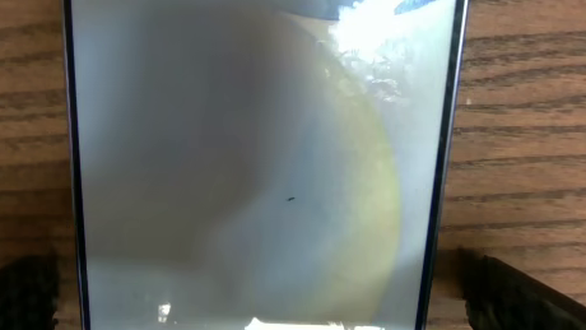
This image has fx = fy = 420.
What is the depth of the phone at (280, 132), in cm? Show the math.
Real size ≈ 8.1 cm
Opposite edges: (70, 132), (450, 132)
Size in pixels = 450 - 70 = 380 px
Distance = focal length × real size / size in pixels = 420 × 8.1 / 380 = 9.0 cm
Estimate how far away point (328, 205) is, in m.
0.09
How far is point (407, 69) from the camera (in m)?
0.08
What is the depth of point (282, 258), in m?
0.09
